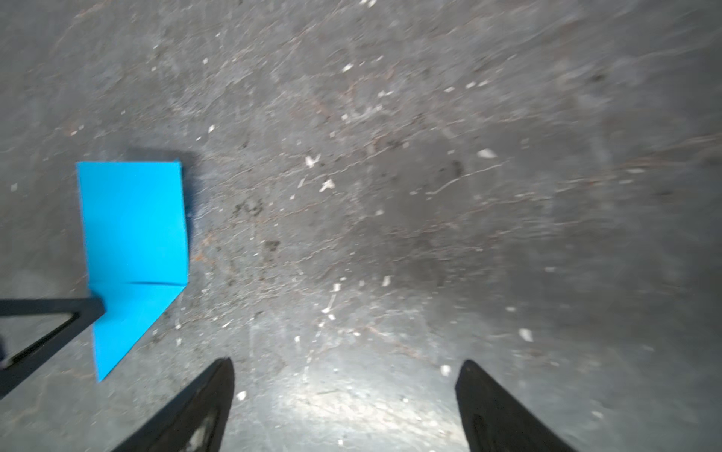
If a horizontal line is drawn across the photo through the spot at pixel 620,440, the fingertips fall above it.
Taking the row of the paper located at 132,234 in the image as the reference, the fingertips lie below it.
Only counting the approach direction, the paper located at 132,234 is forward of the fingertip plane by 0.14m.
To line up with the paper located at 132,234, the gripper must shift left.
